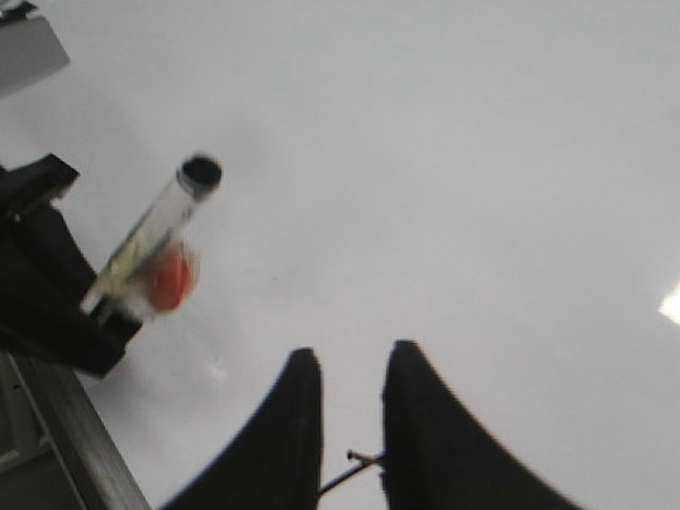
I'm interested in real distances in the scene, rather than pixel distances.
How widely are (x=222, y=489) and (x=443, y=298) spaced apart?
0.931 feet

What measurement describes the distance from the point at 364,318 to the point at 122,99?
28.2cm

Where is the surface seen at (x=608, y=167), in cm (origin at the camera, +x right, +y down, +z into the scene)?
(14.8, -4.8, 33.9)

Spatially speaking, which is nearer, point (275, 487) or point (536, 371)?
point (275, 487)

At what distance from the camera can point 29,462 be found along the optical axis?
1.21m

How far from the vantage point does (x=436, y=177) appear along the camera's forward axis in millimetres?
373

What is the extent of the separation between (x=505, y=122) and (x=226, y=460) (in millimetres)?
331

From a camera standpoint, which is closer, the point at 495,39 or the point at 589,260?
the point at 589,260

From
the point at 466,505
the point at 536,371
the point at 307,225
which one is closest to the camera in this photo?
the point at 466,505

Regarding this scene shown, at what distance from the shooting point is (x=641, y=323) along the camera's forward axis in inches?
12.07

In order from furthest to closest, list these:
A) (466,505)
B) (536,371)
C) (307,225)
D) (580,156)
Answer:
(307,225) → (580,156) → (536,371) → (466,505)

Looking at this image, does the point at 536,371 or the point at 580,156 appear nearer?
the point at 536,371

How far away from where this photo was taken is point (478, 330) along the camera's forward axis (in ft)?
1.09

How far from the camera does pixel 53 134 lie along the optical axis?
1.645 ft

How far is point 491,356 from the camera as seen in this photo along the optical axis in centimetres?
32.7

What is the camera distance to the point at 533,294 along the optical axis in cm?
33.0

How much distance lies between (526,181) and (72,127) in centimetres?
35.9

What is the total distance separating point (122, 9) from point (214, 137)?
18.1 centimetres

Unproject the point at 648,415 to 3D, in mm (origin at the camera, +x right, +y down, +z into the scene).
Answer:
(144, 75, 293)

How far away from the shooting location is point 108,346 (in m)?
0.27

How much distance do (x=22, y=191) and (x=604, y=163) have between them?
294 millimetres

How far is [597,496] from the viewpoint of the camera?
0.952ft

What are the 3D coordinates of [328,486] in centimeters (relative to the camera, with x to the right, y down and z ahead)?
(-0.6, 12.1, 33.5)
